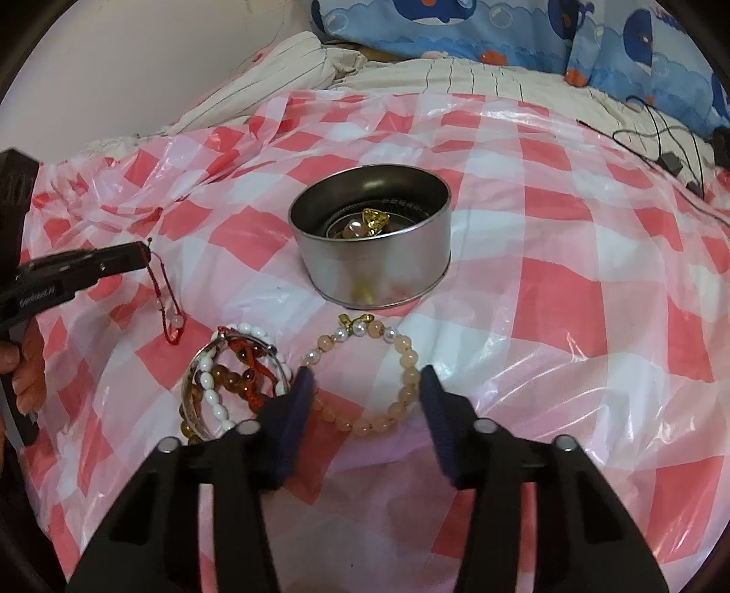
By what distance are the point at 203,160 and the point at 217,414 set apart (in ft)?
1.363

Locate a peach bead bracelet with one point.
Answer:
(372, 374)

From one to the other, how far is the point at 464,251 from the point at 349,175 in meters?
0.098

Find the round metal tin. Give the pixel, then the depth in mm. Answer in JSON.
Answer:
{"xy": [372, 242], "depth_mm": 127}

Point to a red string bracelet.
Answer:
[167,299]

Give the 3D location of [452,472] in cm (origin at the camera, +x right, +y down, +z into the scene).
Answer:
(2.4, 4.7, 6.6)

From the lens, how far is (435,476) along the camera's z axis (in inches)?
3.79

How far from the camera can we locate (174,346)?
0.518 feet

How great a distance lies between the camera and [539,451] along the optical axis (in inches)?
2.61

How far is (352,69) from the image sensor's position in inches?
24.73

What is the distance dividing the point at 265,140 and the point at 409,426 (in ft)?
1.438

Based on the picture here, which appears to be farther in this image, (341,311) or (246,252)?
(246,252)

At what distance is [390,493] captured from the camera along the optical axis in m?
0.094

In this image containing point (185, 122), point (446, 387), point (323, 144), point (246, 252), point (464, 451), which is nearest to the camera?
point (464, 451)

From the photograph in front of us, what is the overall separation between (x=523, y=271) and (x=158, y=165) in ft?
1.664

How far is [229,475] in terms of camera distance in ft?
0.186

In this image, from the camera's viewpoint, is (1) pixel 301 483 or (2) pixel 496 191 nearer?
(1) pixel 301 483

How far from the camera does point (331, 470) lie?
4.16 inches

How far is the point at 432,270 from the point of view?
0.501 ft

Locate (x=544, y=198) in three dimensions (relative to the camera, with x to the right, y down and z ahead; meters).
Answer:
(0.145, -0.088, 0.184)
